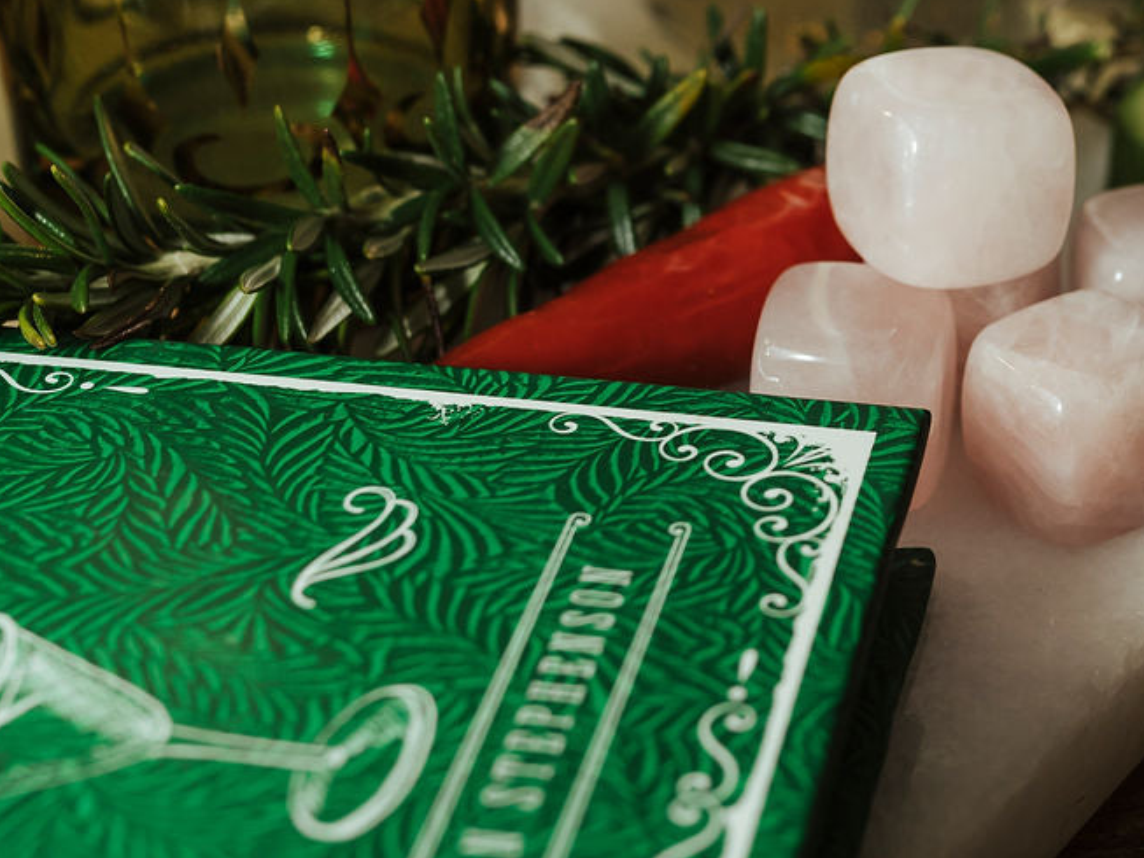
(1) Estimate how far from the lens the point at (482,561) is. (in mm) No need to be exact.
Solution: The camera is 356mm from the point at (482,561).
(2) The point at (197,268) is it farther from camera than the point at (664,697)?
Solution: Yes.
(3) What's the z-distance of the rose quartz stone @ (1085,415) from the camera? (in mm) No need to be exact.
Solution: 395mm.
